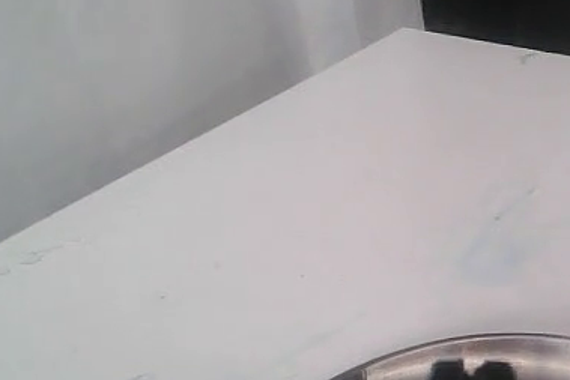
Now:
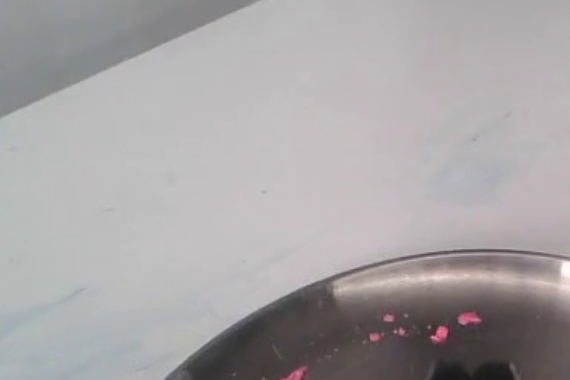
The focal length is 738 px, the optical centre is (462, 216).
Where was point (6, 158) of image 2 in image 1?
[68, 250]
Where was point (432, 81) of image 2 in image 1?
[457, 161]
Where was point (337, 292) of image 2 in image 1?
[370, 377]
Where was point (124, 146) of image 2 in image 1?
[174, 235]
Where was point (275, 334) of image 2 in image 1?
out of view
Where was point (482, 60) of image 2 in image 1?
[504, 138]
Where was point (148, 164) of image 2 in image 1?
[196, 252]
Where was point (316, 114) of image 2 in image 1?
[349, 198]
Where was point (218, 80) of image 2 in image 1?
[259, 166]
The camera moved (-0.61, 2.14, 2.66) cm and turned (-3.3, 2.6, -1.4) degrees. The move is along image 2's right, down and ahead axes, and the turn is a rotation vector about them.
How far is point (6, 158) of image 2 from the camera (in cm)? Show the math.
Match in image 1: (68, 250)
Lens distortion: too large to triangulate
Depth ≈ 42.3 cm
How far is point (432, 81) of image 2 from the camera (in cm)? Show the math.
Match in image 1: (457, 161)
Lens distortion: small
Corrected for the turn = (457, 161) rotated by (3.3, -2.6, 1.4) degrees = (425, 117)
Shift in y = 117 − 81 = 36 px
Pixels from centre = 117 − 216 = -99 px
Depth = (focal length × move down − pixels from centre × move ahead) / shift = (738 × 2.14 − (-99) × 2.66) / 36 = (1579.32 − (-263.34)) / 36 = 1842.66 / 36 = 51.2 cm
